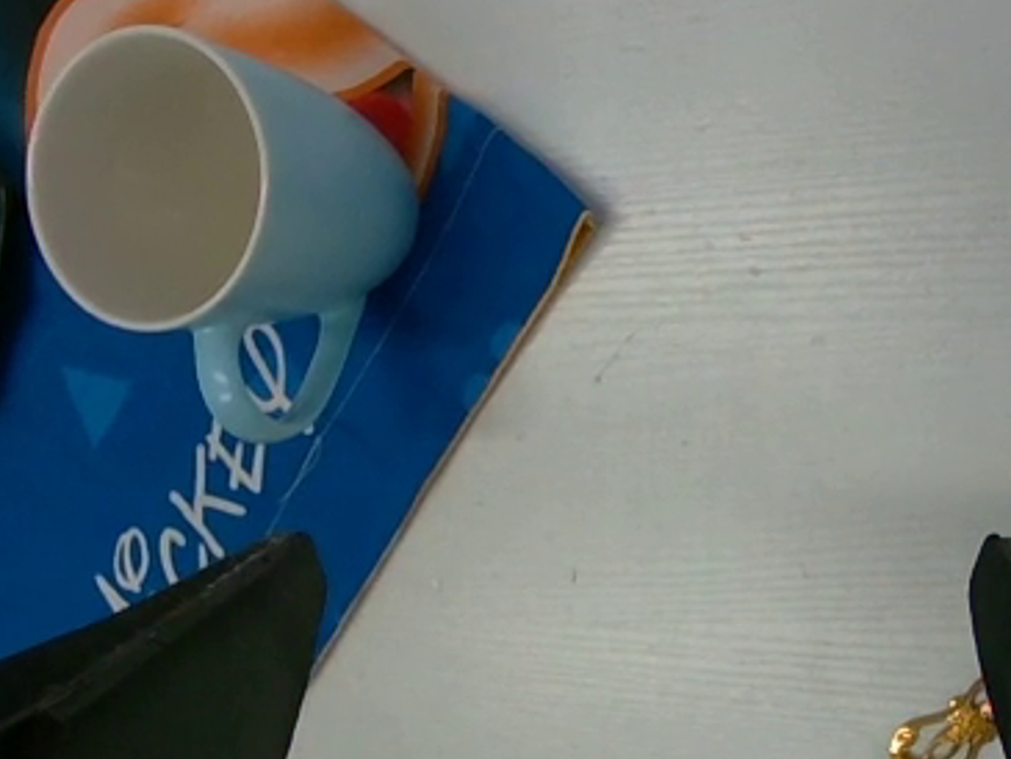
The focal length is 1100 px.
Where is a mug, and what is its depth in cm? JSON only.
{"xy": [214, 195], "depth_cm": 34.0}
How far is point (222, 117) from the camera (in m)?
0.327
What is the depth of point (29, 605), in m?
0.447
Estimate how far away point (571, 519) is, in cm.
37.3
